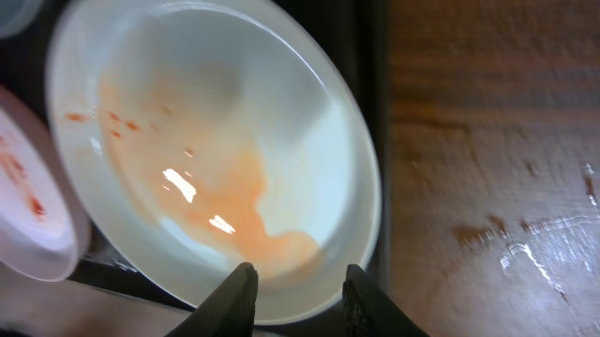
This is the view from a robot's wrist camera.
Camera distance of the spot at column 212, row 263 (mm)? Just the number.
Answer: 200
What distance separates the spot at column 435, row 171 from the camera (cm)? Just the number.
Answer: 13.1
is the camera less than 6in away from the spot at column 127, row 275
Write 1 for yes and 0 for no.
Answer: 0
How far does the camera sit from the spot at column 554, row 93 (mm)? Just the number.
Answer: 106
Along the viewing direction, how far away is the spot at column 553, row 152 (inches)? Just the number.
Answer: 4.5
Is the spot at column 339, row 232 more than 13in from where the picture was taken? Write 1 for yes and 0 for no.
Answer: 0
